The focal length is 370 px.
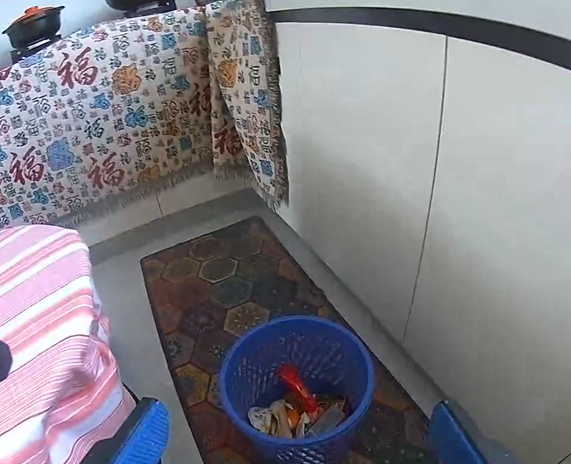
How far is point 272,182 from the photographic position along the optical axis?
3.563 feet

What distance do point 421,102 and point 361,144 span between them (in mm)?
188

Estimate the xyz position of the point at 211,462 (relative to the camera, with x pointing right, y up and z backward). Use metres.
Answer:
(-0.161, -0.474, -0.654)

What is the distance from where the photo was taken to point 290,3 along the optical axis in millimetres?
708

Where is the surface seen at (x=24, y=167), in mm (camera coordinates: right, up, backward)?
(-823, 243, -956)

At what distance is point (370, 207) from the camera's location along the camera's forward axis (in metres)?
0.735

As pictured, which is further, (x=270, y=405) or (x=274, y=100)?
(x=274, y=100)

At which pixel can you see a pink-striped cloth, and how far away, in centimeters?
[22,338], 37.9 centimeters

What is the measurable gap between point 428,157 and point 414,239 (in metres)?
0.159

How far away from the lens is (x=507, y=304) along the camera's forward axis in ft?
1.529

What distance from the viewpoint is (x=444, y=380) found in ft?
2.111

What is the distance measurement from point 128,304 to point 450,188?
3.237 ft

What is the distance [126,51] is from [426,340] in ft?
3.664

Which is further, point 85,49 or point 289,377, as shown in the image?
point 85,49

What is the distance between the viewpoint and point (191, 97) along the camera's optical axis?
113.5cm

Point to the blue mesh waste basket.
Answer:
[298, 458]

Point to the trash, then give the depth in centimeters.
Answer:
[298,410], 69.6 centimeters

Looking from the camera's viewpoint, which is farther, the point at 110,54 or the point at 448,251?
the point at 110,54

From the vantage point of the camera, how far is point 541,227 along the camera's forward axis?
0.388 m

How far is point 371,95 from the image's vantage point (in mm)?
620
